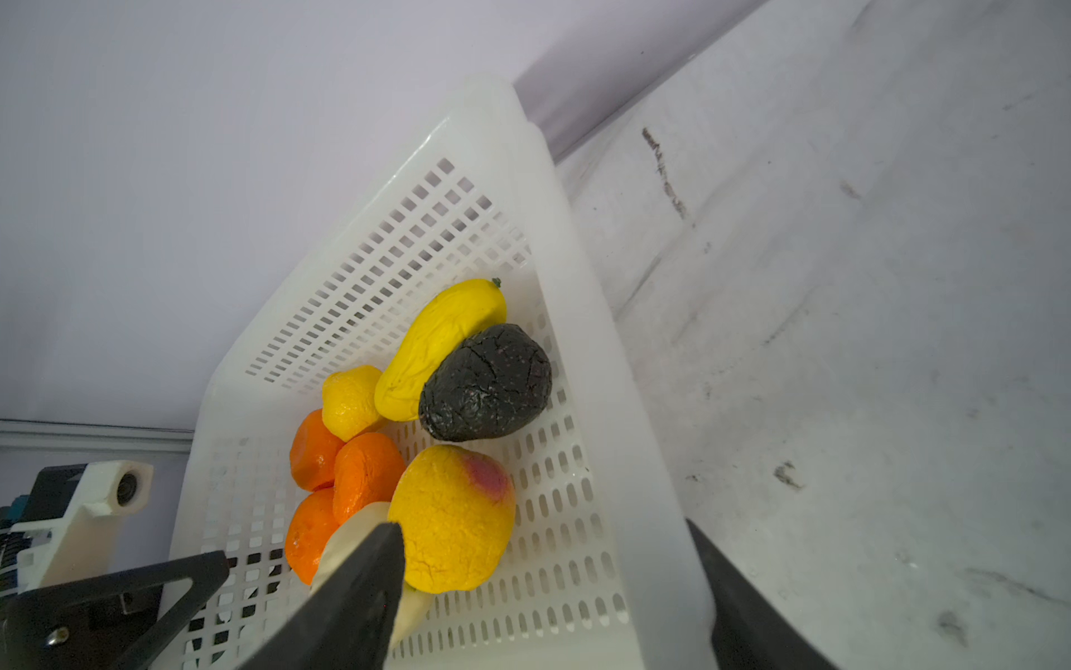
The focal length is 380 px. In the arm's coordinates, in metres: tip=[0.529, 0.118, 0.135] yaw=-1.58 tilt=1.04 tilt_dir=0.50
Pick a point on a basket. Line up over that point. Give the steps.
Basket: at (597, 592)
Where the gripper would land: (676, 514)
Offset right in the image: about -0.035 m
Offset up in the image: about -0.031 m
Image right, in the arm's axes = (cos(yaw), sin(yaw)) = (cos(-1.58), sin(-1.58)) = (-0.009, -1.000)
Image up, in the arm's axes = (-sin(yaw), cos(yaw)) = (1.000, -0.009)
Move = offset right * image right + offset up * image up = -0.035 * (-0.009, -1.000) + (-0.031) * (1.000, -0.009) = (-0.031, 0.035) m
Goal = tip + move = (0.529, 0.118) + (-0.031, 0.035) = (0.498, 0.153) m
Length of the move = sqrt((-0.031)^2 + 0.035^2) = 0.047 m
Lined up before moving (within 0.02 m)? 0.047 >= 0.02, so no
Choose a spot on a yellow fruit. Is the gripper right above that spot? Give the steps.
Yellow fruit: at (452, 506)
Where the gripper would land: (676, 514)
Offset right in the image: about -0.081 m
Offset up in the image: about 0.003 m
Image right, in the arm's axes = (cos(yaw), sin(yaw)) = (cos(-1.58), sin(-1.58)) = (-0.009, -1.000)
Image up, in the arm's axes = (-sin(yaw), cos(yaw)) = (1.000, -0.009)
Move = offset right * image right + offset up * image up = -0.081 * (-0.009, -1.000) + 0.003 * (1.000, -0.009) = (0.004, 0.081) m
Goal = tip + move = (0.529, 0.118) + (0.004, 0.081) = (0.533, 0.199) m
Length of the move = sqrt(0.004^2 + 0.081^2) = 0.081 m
Lined up (within 0.02 m)? 0.081 >= 0.02, so no
